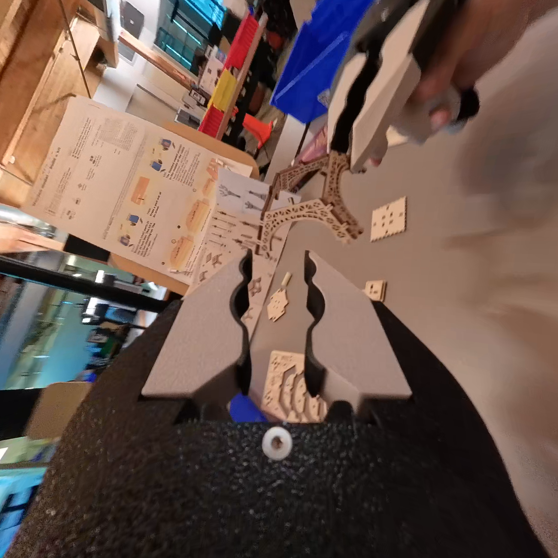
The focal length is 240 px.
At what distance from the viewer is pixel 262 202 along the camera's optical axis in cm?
47.8

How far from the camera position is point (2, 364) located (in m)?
4.898

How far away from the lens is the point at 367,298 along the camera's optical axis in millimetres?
97

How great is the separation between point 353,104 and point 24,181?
21.115ft

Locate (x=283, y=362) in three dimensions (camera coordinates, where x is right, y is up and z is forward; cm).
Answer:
(0.8, -13.2, 38.2)

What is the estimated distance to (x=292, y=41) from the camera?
12.886 feet

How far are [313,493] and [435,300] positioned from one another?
9.45 inches

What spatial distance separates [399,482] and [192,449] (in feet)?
0.131

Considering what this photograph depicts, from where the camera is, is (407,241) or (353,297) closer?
(353,297)

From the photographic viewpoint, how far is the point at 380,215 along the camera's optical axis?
0.323 meters

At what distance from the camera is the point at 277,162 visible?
70.9 centimetres

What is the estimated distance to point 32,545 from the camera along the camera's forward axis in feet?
0.134

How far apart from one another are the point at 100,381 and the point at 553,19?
0.444m

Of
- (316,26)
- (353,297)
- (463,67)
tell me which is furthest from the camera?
(316,26)

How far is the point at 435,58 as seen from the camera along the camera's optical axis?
15.2 centimetres

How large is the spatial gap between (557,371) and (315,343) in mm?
194

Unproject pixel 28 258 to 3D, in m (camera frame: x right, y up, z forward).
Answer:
(-5.167, 0.430, 5.001)

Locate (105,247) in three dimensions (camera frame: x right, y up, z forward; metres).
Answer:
(-0.375, 0.068, 0.524)

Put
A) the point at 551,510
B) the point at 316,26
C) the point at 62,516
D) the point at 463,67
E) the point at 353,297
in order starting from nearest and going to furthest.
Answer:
the point at 62,516
the point at 353,297
the point at 551,510
the point at 463,67
the point at 316,26

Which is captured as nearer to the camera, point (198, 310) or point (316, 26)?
point (198, 310)

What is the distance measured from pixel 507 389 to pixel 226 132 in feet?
7.258

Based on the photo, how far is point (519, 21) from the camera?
0.540 ft
